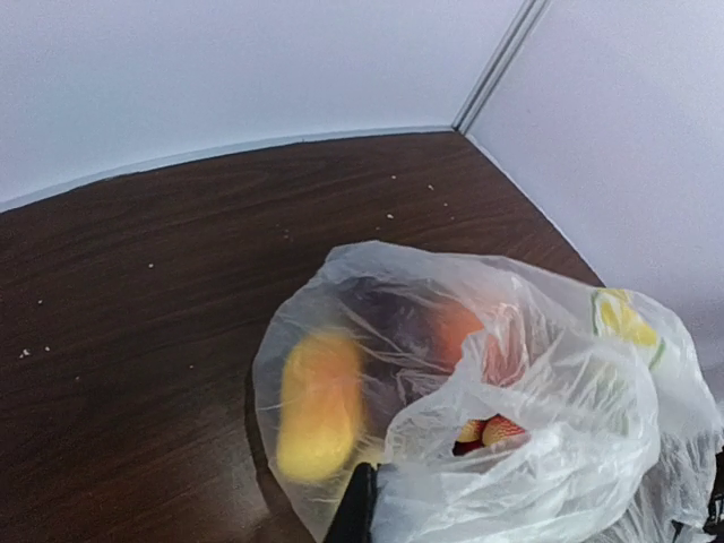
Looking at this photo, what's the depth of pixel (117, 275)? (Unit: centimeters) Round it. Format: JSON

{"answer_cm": 29}

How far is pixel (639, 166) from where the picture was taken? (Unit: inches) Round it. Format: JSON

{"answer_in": 20}

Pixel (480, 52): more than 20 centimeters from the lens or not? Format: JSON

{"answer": true}

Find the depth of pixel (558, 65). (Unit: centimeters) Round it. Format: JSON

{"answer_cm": 56}

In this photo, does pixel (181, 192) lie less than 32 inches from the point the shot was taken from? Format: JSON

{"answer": true}

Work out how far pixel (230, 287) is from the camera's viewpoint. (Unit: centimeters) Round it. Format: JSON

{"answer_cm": 33}

